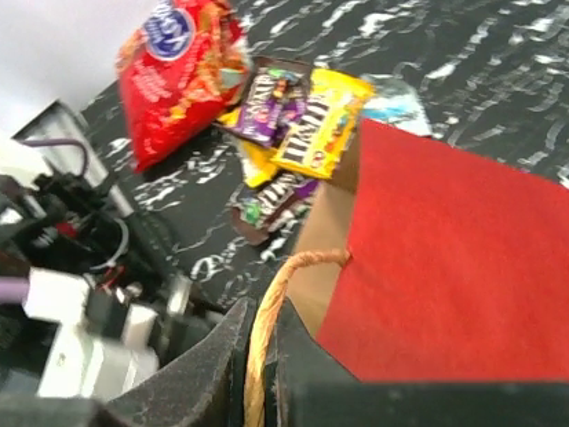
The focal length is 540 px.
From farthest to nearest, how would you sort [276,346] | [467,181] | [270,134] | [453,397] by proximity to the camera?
1. [270,134]
2. [467,181]
3. [276,346]
4. [453,397]

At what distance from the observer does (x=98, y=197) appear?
543 millimetres

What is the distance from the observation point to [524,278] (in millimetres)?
216

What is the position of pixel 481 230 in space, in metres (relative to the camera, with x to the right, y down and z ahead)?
(0.081, 0.007, 0.223)

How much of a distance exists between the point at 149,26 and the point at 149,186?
18.7cm

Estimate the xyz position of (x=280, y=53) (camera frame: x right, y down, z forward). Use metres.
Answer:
(-0.005, -0.201, 0.694)

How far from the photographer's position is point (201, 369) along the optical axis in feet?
0.299

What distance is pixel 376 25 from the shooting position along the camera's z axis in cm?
65.5

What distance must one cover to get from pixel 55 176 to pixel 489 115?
0.418 meters

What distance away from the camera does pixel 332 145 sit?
1.762 ft

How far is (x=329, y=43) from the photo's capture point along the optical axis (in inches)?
26.35

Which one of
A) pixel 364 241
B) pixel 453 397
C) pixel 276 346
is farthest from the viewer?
pixel 364 241

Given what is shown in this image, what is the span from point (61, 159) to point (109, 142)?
7.9 centimetres

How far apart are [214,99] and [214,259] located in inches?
7.51

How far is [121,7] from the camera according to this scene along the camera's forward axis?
0.780 meters

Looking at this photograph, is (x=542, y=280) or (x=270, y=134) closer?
(x=542, y=280)

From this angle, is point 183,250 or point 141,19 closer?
point 183,250

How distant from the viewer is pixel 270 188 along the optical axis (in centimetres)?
54.3

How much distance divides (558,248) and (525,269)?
0.74 inches

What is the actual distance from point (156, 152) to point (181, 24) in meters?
0.148

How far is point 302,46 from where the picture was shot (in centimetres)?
68.4

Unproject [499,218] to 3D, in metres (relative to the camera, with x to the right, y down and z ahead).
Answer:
(0.091, 0.002, 0.228)

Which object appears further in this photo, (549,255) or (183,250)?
(183,250)
